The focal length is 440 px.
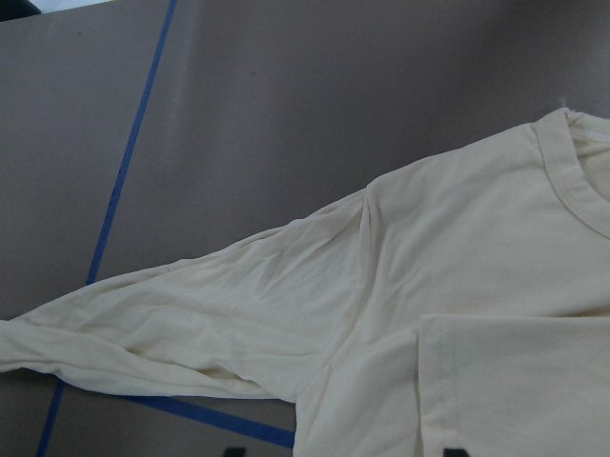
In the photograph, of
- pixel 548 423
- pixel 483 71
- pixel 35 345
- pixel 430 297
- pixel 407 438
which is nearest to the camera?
pixel 548 423

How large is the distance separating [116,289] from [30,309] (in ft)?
0.346

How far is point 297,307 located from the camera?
31.3 cm

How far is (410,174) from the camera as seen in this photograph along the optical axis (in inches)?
12.19

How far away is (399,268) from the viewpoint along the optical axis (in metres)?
0.295

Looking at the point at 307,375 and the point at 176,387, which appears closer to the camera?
the point at 307,375

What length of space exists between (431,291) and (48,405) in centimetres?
32.9

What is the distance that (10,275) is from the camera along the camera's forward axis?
1.421 feet

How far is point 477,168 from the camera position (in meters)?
0.295

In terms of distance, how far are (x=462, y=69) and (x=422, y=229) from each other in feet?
0.413

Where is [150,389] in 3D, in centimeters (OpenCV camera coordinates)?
(-11.7, 12.3, 33.1)

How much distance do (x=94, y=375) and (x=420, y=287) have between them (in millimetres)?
262

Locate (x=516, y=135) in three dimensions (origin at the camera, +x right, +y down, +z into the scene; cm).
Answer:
(13.9, -6.1, 29.2)

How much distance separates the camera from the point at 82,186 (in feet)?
1.424

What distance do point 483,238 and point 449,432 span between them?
4.66 inches

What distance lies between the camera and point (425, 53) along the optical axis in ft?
1.108

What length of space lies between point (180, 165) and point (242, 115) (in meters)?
0.071

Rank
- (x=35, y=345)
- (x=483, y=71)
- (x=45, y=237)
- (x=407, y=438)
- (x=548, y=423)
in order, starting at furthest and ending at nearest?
(x=45, y=237), (x=35, y=345), (x=483, y=71), (x=407, y=438), (x=548, y=423)

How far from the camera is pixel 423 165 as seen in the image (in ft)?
1.013

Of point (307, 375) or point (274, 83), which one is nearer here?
point (307, 375)

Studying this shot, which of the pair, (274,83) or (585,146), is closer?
(585,146)

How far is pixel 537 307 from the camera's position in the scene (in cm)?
25.8

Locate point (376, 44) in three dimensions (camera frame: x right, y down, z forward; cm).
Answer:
(5.7, -14.8, 35.7)
